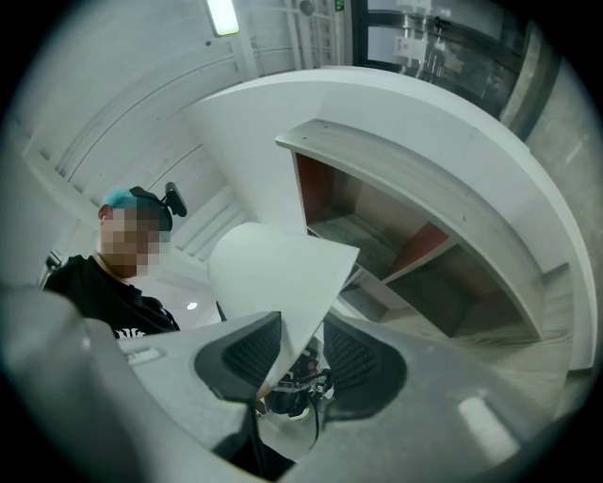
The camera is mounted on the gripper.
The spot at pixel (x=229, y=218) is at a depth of 208.0 centimeters.
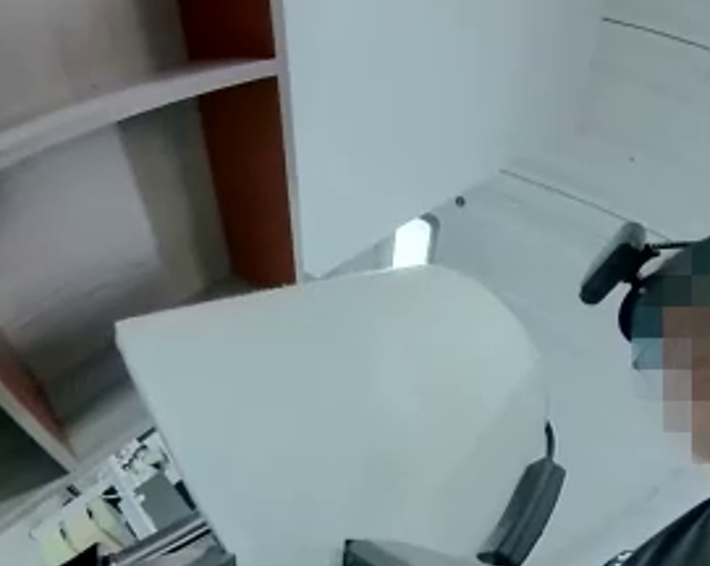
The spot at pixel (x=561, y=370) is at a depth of 206.3 centimeters.
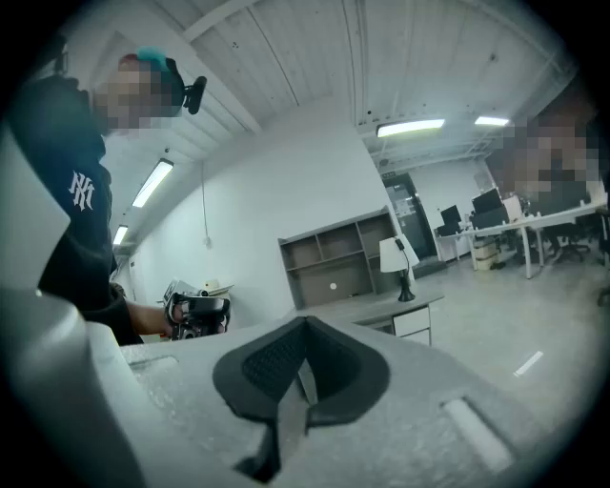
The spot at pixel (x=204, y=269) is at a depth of 153.0 centimeters.
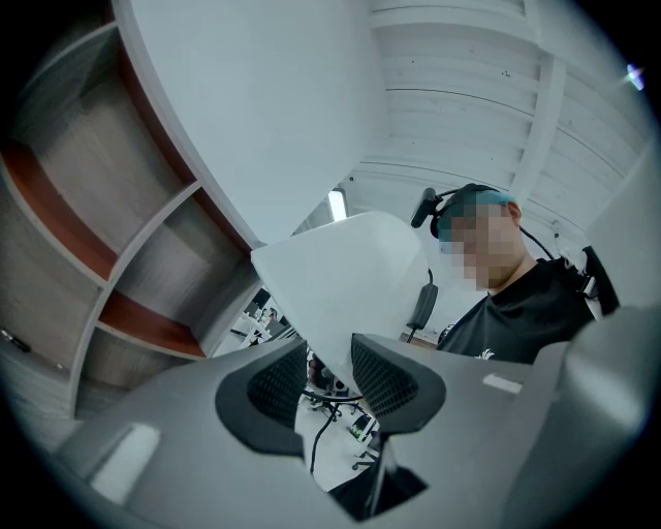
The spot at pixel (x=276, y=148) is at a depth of 40.0 centimeters.
